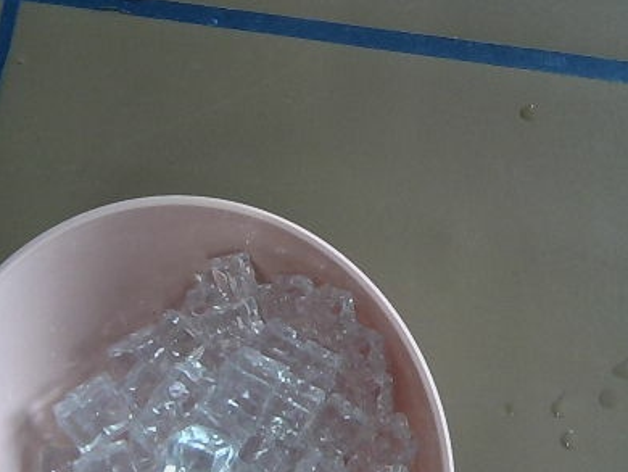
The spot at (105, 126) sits 39 centimetres from the camera.
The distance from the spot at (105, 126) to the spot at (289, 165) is 10 centimetres.
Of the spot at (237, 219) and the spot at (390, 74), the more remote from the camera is the spot at (390, 74).
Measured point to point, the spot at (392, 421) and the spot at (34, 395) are 16 centimetres apart.
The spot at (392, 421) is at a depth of 31 centimetres.
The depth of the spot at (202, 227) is 30 centimetres.
